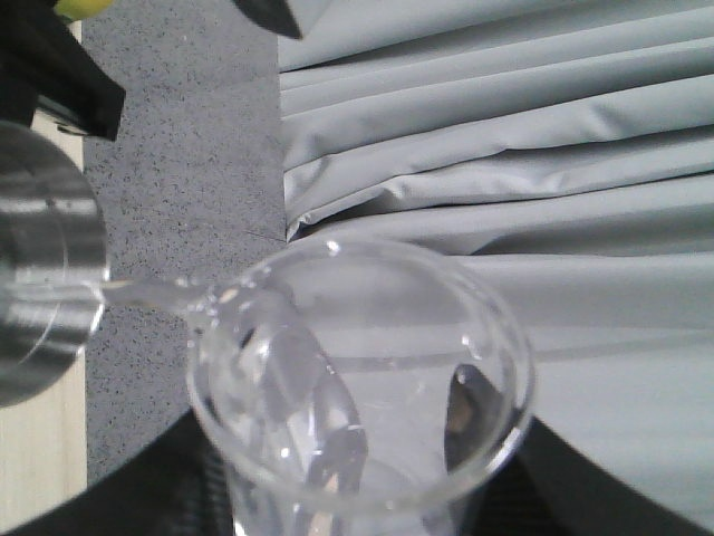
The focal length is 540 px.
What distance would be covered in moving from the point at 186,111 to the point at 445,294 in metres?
0.390

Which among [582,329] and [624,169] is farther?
[582,329]

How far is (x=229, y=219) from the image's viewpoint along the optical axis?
0.516m

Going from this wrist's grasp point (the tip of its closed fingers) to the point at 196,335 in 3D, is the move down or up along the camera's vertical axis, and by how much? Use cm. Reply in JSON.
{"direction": "up", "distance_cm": 1.9}

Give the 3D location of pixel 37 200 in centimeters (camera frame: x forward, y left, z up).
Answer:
(10.6, 6.2, 1.1)

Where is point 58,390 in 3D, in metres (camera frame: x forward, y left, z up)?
(0.287, 0.157, -0.070)

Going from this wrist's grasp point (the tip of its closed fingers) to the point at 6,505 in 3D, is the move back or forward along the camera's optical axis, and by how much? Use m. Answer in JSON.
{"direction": "forward", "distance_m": 0.136}

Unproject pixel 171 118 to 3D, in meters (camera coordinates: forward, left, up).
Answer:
(0.436, 0.150, 0.109)

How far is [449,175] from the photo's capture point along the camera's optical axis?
0.575 m

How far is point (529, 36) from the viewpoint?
601mm

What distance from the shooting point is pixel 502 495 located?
85 mm

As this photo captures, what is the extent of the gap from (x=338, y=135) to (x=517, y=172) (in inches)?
8.15

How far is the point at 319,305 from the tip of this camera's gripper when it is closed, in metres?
0.024

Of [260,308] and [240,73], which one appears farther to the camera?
[240,73]

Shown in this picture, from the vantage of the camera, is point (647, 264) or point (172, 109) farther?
point (647, 264)

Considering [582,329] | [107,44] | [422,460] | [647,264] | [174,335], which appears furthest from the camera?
[582,329]

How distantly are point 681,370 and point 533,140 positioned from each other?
11.04 inches

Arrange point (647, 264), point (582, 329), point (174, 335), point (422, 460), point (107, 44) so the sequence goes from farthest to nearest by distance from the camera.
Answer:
point (582, 329) > point (647, 264) > point (174, 335) > point (107, 44) > point (422, 460)

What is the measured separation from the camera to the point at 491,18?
1.996 feet

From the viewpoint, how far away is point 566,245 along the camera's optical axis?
57.3cm

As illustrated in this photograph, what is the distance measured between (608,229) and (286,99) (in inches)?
15.27

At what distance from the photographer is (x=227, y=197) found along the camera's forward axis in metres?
0.514

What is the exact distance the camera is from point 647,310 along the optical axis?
558 millimetres

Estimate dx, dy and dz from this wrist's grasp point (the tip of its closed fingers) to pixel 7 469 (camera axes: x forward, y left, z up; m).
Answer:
(0.138, 0.165, -0.067)

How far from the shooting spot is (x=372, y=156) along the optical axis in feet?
2.021

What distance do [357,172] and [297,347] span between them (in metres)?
0.528

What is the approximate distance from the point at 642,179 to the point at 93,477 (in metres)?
0.526
